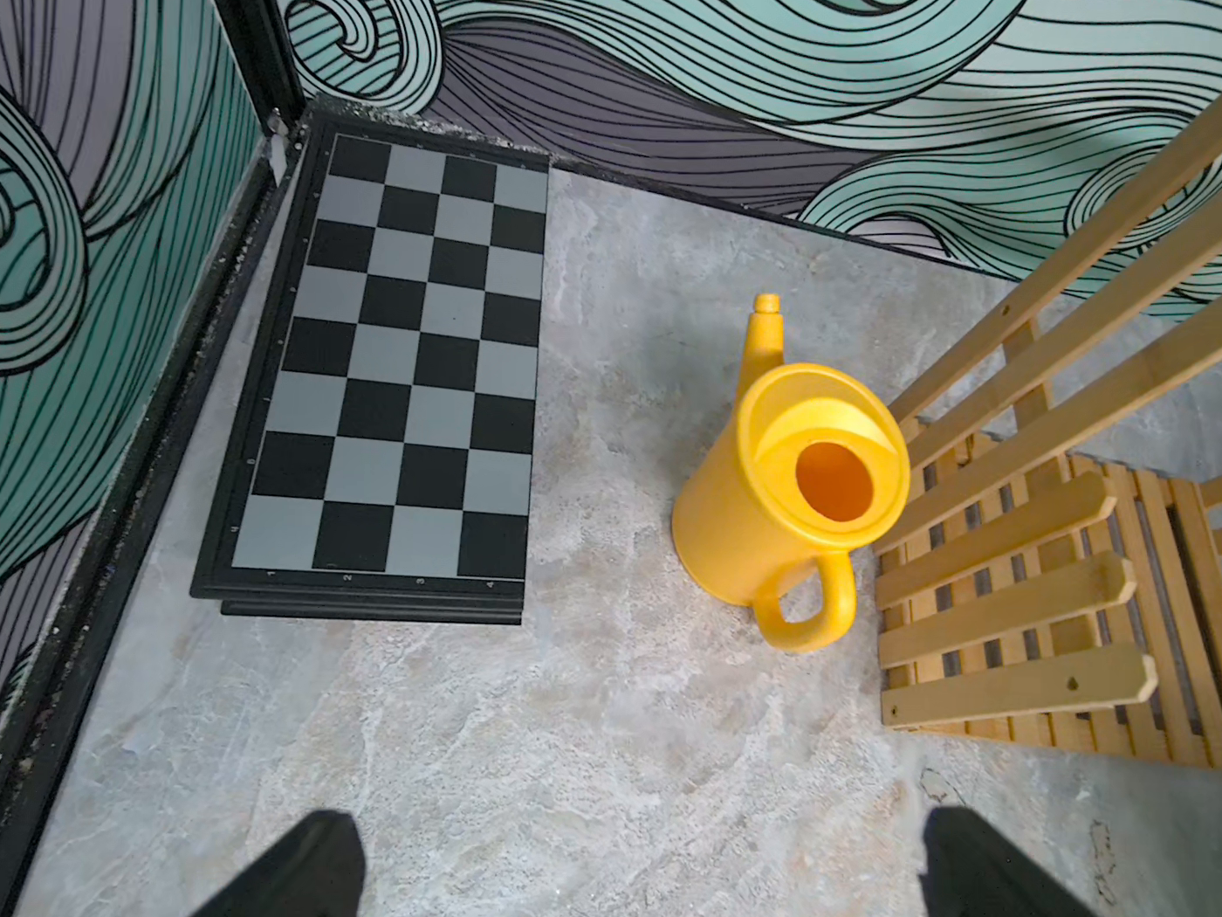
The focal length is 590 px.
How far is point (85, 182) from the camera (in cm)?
31.9
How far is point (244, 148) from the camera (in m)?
0.46
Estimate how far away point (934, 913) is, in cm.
9.3
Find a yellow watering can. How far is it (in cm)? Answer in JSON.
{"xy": [792, 492], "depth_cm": 28.0}
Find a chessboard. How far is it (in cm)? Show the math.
Pixel: (367, 519)
Endpoints: (251, 358), (534, 413)
Apparent size = √((534 − 251)² + (413 − 358)²) = 288 px
Actual size ≈ 15.8 cm
Depth = focal length × actual size ÷ apparent size = 590 × 15.8 ÷ 288 = 32.4 cm
